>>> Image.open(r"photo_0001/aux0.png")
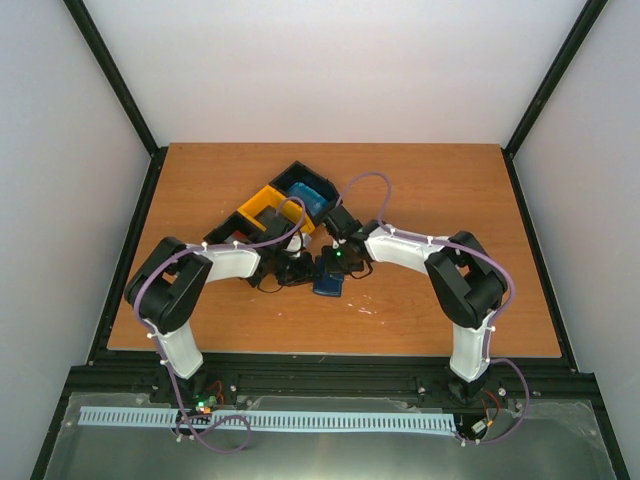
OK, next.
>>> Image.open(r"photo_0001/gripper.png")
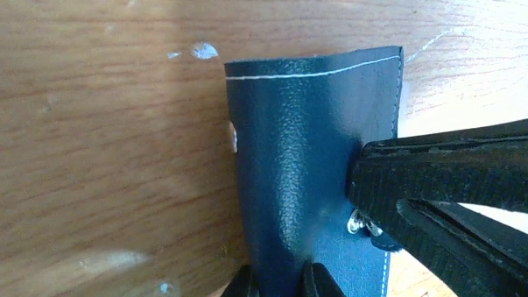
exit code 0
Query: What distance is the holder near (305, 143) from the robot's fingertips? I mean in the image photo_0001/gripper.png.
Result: The Euclidean distance from the gripper fingertips to the holder near (305, 143) is 4.6 centimeters.
